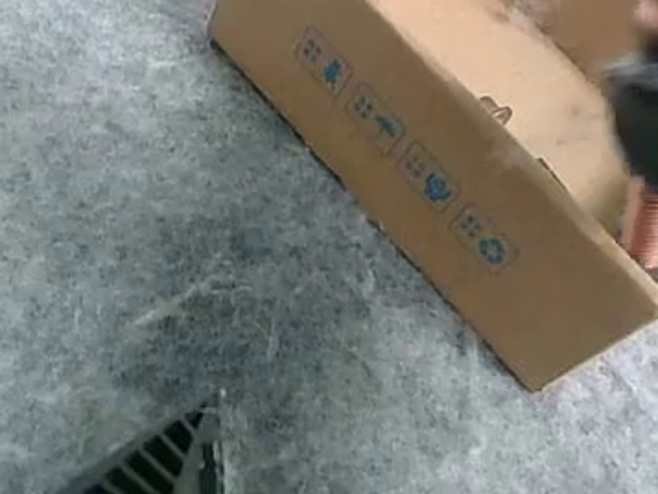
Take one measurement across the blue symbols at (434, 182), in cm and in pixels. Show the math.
True size ≈ 1.8 cm
Endpoints: (406, 155), (452, 200)
Apparent size = √((452 - 406)² + (200 - 155)²) = 64 px
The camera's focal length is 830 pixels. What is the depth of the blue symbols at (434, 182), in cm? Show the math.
Depth = focal length · true size / apparent size = 830 · 1.8 / 64 = 23.3 cm
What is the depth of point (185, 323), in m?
0.21
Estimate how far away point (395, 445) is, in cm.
21.1
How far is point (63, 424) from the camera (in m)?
0.18
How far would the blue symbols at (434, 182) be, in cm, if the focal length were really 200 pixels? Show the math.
Depth = focal length · true size / apparent size = 200 · 1.8 / 64 = 5.6 cm
